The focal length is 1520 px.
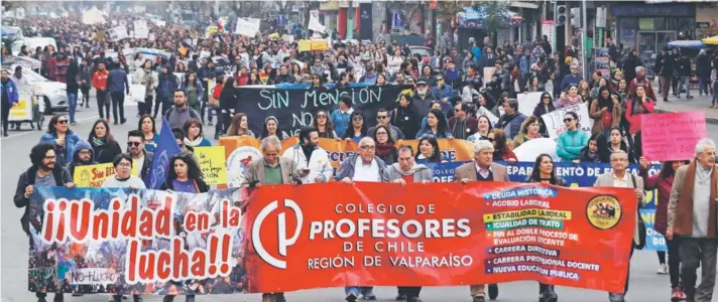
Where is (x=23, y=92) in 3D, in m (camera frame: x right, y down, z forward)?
(-6.68, -1.18, 30.27)

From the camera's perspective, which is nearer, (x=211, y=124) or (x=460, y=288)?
(x=460, y=288)

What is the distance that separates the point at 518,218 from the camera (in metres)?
11.3

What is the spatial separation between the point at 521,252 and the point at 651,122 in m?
1.90

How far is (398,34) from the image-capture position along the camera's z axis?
66625mm

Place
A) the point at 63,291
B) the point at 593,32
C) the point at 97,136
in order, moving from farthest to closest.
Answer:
the point at 593,32
the point at 97,136
the point at 63,291

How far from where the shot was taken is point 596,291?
1252cm

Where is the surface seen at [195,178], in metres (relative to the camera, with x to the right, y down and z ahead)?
(-1.30, 0.22, 12.04)

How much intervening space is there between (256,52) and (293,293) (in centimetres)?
3690

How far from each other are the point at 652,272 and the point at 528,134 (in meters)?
3.41

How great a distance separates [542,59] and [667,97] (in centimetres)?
464

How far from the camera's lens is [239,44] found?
51.2m

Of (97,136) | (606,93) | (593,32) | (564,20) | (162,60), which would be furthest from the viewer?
(593,32)

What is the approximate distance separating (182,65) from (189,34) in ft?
152

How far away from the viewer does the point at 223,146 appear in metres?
16.1

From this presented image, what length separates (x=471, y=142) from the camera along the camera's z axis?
55.2 feet

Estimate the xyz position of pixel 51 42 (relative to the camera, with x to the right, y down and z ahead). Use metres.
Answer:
(-10.55, -3.72, 52.19)

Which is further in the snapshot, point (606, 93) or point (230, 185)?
point (606, 93)

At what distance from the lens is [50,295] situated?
12.4m

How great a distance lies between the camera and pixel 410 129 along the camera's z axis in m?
19.8

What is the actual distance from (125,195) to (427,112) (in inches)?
348

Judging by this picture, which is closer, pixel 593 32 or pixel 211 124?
pixel 211 124

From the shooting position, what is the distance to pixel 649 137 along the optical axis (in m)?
12.2
